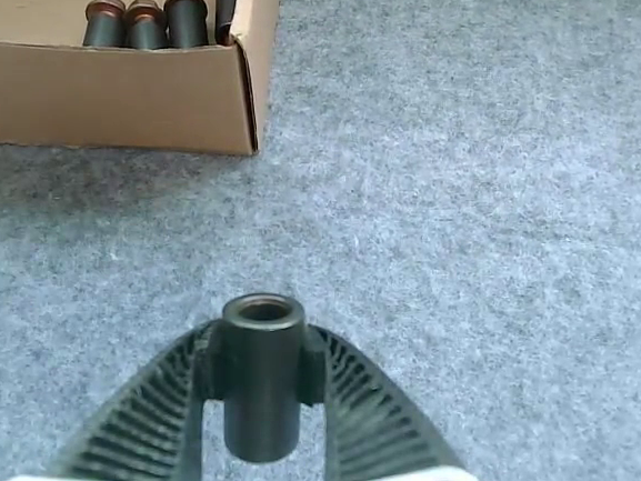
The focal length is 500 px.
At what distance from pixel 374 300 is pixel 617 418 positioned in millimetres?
94

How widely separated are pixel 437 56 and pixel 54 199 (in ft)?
0.606

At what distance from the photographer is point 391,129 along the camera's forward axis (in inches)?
8.77

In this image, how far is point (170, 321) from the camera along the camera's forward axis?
19.6cm

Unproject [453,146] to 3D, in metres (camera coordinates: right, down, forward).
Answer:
(0.058, -0.041, 0.219)

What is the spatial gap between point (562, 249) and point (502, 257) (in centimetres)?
2.4

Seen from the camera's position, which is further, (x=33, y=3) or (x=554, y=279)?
(x=33, y=3)

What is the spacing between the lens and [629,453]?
6.77 inches

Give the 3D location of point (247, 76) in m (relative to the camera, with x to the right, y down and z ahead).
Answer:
(-0.026, -0.058, 0.177)

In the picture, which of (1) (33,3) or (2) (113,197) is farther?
(1) (33,3)

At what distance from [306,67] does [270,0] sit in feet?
0.107

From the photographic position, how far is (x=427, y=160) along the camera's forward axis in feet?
0.714

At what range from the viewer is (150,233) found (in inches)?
8.37

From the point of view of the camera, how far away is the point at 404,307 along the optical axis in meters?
0.194

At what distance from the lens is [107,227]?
0.214 meters

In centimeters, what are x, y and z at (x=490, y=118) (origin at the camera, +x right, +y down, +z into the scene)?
(7.6, -5.5, 22.5)

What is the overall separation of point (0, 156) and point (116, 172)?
56mm

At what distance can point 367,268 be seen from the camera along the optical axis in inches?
7.89

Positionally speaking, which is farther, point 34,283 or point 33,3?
point 33,3

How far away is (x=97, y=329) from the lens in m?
0.195

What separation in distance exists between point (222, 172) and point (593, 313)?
16.0cm
